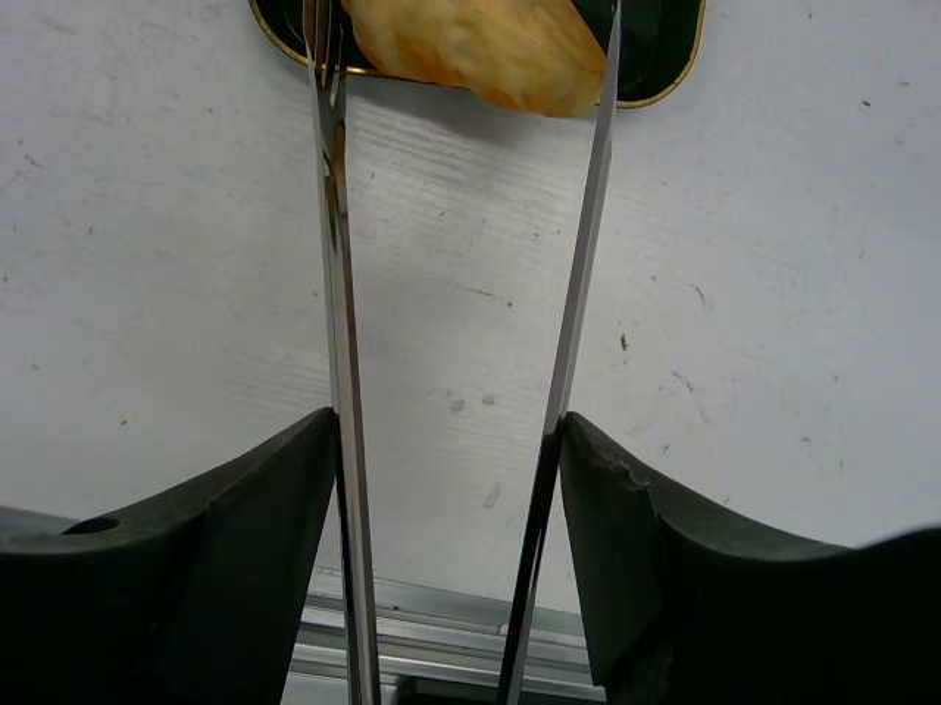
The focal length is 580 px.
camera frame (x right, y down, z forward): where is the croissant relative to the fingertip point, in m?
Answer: (0.025, -0.118, 0.040)
